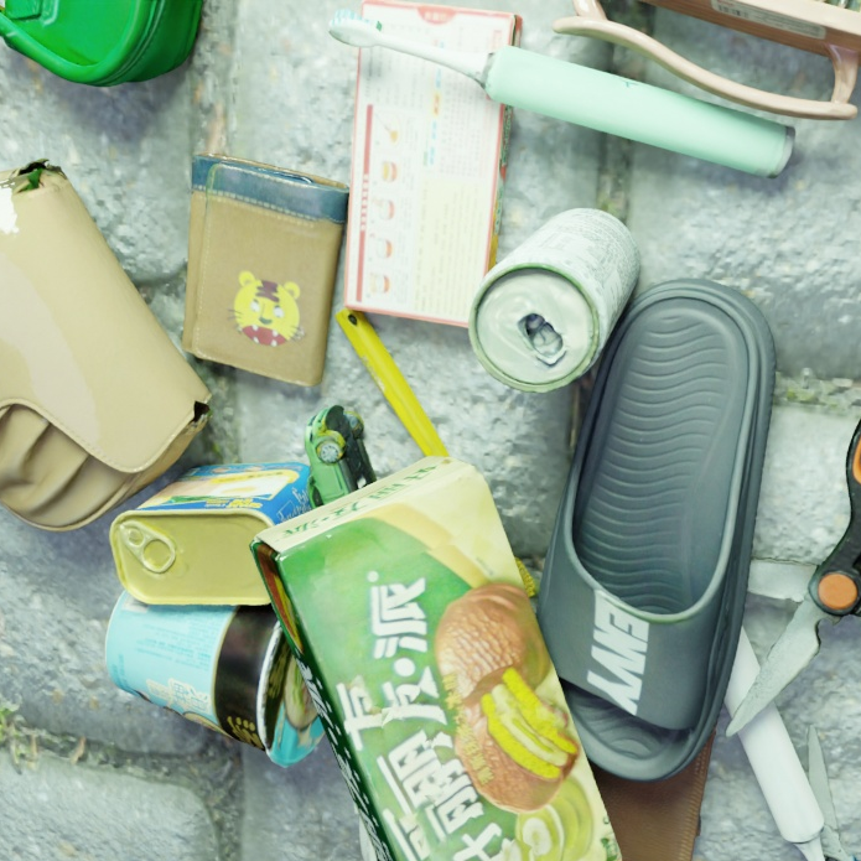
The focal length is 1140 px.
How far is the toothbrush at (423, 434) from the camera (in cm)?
62.5
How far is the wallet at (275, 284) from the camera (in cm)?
62.3
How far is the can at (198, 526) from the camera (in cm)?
65.5
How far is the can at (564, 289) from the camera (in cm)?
52.5
